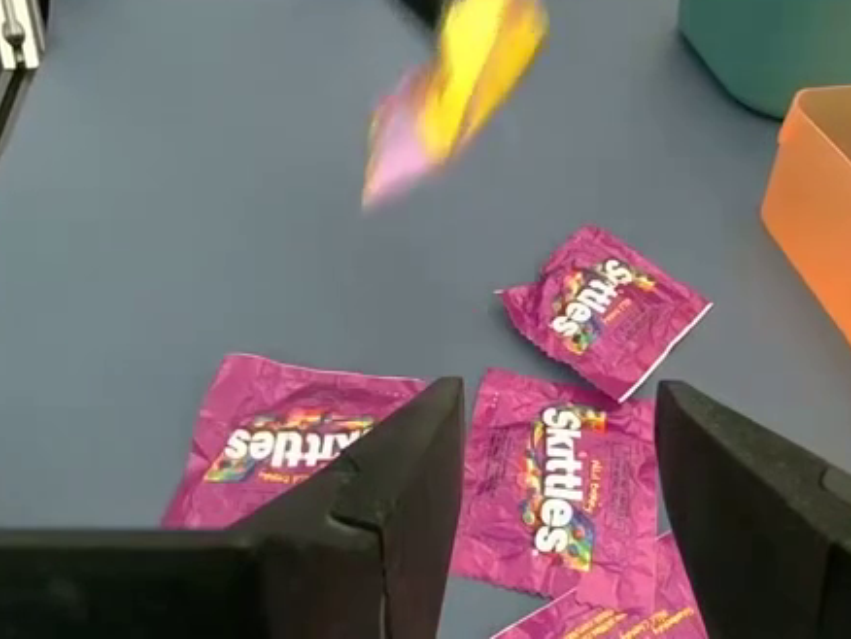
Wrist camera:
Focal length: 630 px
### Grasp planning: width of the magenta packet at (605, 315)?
6.6 cm

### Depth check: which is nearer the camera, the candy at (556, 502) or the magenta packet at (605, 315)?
The candy

